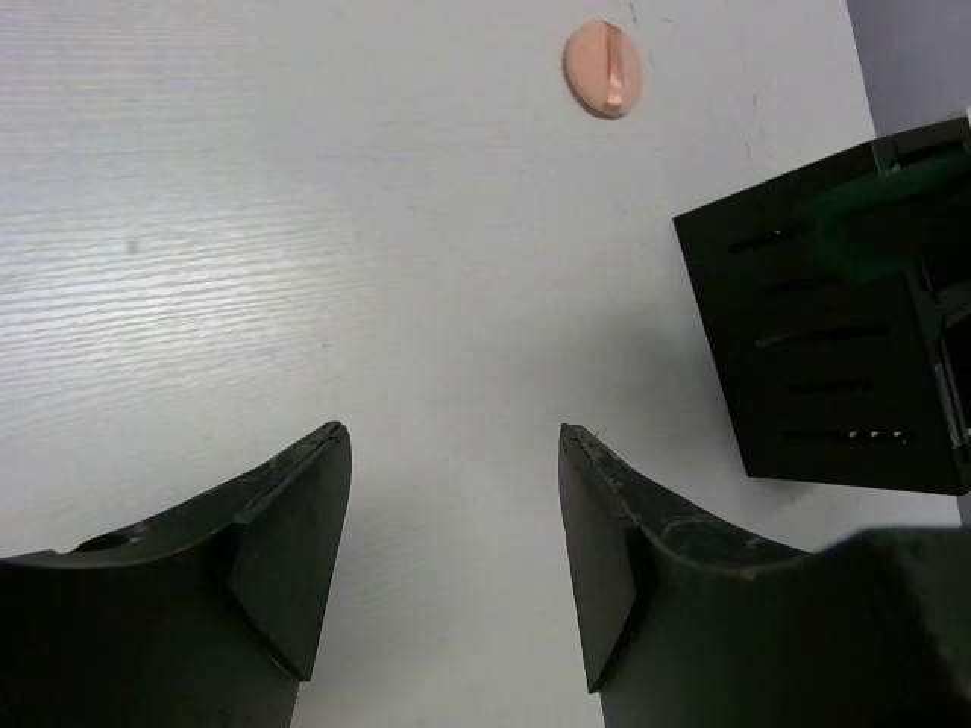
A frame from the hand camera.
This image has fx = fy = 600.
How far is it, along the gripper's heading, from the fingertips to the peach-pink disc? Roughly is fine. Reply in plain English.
298 mm or so.
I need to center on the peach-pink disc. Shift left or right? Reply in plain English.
Confirmed: right.
